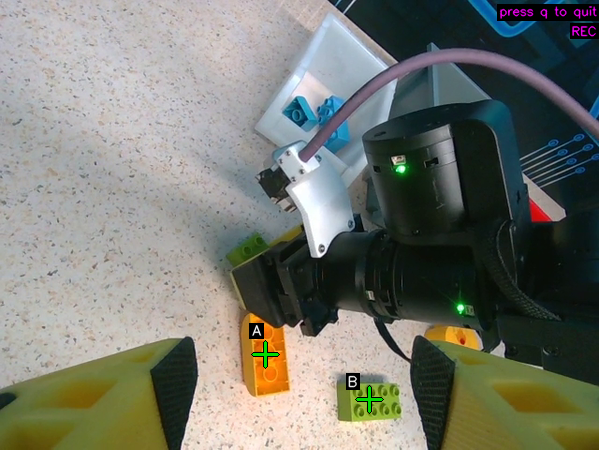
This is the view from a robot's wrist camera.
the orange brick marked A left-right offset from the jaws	Left 32mm.
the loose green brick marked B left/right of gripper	Right.
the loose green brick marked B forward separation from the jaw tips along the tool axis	160mm.
